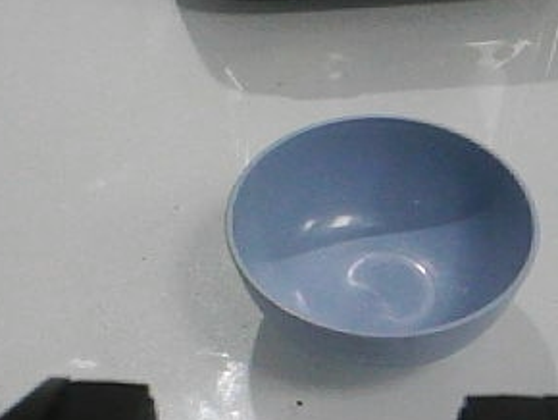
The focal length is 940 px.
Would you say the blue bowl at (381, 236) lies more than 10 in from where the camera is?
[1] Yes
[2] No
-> 1
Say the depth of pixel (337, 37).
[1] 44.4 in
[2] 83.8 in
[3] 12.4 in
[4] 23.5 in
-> 4
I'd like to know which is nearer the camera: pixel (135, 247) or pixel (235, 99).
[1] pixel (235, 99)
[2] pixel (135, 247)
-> 2
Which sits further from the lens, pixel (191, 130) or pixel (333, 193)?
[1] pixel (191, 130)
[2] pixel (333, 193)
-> 1
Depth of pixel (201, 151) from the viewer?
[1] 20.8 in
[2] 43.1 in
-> 1
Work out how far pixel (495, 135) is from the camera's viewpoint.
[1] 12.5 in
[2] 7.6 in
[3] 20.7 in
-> 3
